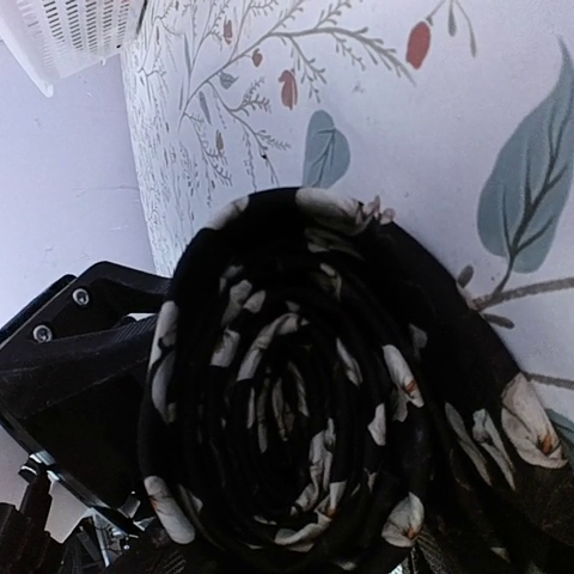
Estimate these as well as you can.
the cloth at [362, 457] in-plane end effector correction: 12 mm right, 22 mm up
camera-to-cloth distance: 78 mm
